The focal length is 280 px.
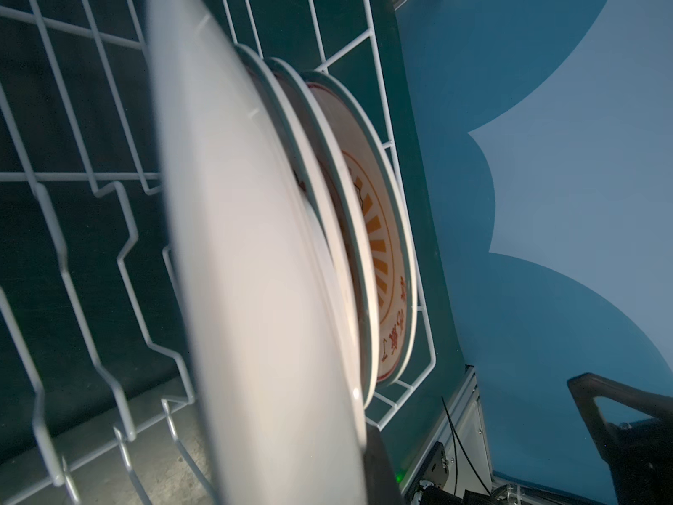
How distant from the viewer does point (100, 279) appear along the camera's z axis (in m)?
0.188

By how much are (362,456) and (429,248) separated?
49.4 cm

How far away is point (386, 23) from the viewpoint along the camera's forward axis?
1.641 feet

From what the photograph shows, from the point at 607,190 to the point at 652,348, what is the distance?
251 mm

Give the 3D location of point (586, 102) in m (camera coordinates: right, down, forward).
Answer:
(0.366, -0.202, 0.422)

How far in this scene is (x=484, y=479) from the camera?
610 millimetres

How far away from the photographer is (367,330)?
0.105 metres

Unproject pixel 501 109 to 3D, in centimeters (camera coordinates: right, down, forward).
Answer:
(27.9, -22.2, 49.1)

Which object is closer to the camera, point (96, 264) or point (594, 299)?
point (96, 264)

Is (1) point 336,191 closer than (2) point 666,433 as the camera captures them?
Yes

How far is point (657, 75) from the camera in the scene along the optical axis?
374mm

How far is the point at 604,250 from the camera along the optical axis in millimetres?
441

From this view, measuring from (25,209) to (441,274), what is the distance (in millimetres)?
551

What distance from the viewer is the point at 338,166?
4.13 inches

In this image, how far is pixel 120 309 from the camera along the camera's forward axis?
193mm

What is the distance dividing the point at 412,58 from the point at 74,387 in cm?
64.5

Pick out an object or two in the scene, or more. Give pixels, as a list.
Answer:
- end plate [386, 262]

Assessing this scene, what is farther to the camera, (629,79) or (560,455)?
(560,455)
